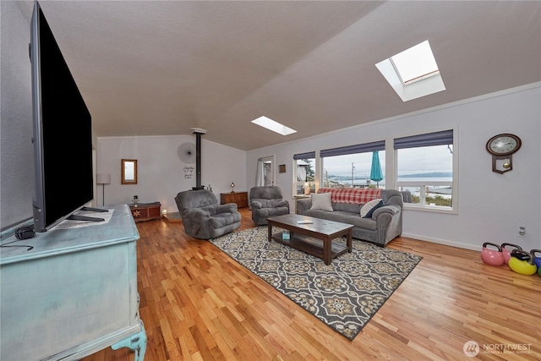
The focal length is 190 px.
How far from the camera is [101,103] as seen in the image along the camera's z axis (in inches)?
117

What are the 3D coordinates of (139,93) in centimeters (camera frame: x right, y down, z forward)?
(-192, -128, 282)

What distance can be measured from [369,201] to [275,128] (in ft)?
9.32

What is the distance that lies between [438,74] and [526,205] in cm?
202

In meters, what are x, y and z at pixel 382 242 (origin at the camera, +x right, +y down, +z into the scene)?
(1.69, 0.93, 2.89)

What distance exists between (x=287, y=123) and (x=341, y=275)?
10.5 feet

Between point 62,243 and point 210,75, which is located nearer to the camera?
point 62,243

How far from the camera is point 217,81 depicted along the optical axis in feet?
8.80

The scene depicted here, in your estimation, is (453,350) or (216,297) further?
(216,297)

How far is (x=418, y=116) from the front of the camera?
324 centimetres

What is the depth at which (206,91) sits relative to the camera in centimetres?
299

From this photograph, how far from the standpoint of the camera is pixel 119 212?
1524 millimetres

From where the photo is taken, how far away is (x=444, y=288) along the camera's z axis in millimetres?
1866

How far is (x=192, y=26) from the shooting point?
1653mm

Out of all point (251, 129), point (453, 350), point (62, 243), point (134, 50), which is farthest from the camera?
point (251, 129)

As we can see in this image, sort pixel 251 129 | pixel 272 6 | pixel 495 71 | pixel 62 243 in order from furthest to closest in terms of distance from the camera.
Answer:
pixel 251 129 > pixel 495 71 > pixel 272 6 > pixel 62 243

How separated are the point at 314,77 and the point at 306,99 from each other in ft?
1.92

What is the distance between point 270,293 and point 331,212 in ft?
7.24

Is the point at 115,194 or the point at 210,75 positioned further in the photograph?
the point at 115,194

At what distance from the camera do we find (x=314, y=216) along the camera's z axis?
3.78 m

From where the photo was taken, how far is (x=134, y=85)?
257cm

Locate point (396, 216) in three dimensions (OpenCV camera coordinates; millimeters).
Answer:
(2056, 578, 3117)

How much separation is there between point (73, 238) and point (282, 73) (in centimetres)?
262
